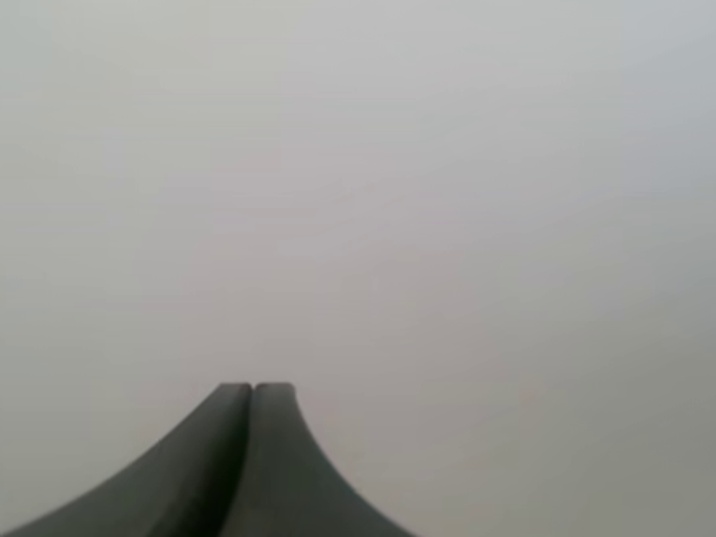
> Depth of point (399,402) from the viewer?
47.6 cm
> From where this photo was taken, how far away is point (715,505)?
48.8 cm
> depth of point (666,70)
45.2 cm
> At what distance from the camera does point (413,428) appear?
47.8 cm
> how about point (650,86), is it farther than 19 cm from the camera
Yes
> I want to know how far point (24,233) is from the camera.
46.2 cm
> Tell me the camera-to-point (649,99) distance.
45.3 cm
